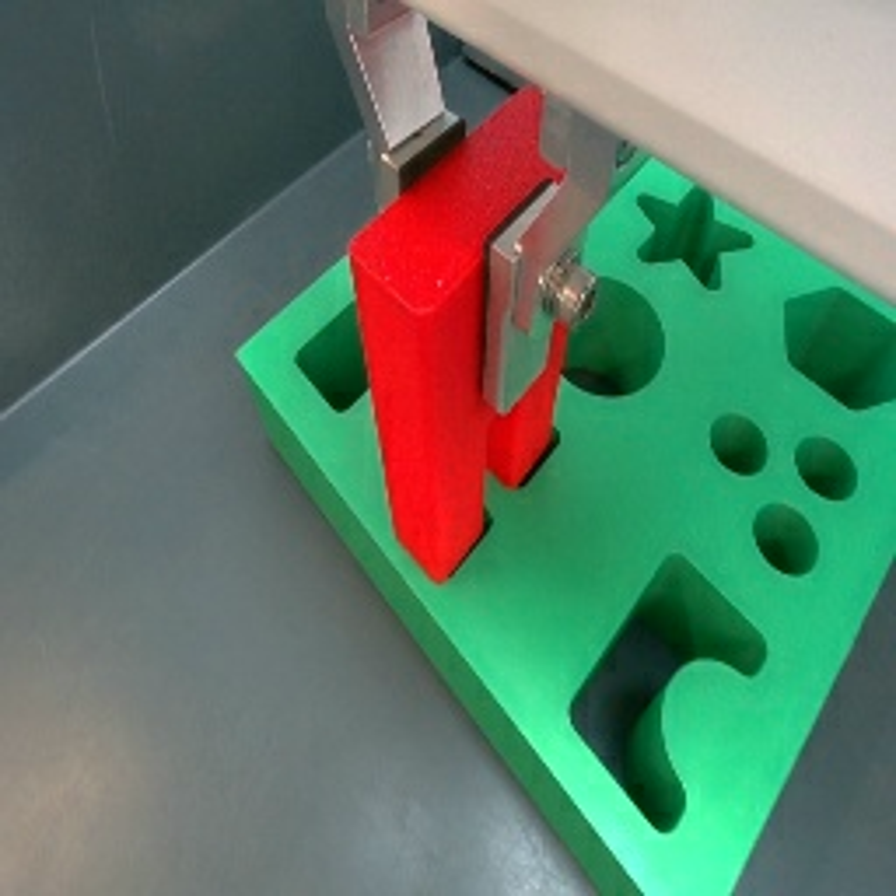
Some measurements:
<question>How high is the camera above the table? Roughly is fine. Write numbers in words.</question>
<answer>twenty-three centimetres</answer>
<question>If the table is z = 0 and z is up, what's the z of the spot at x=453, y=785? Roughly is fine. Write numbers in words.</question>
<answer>zero centimetres</answer>
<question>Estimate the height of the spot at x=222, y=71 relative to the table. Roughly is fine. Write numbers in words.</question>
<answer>seven centimetres</answer>
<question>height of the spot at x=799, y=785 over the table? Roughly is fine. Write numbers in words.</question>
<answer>zero centimetres</answer>
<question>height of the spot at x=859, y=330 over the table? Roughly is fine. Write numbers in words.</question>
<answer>four centimetres</answer>
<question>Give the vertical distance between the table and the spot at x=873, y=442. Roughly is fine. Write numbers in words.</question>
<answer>five centimetres</answer>
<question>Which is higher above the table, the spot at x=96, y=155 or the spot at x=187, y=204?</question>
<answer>the spot at x=96, y=155</answer>
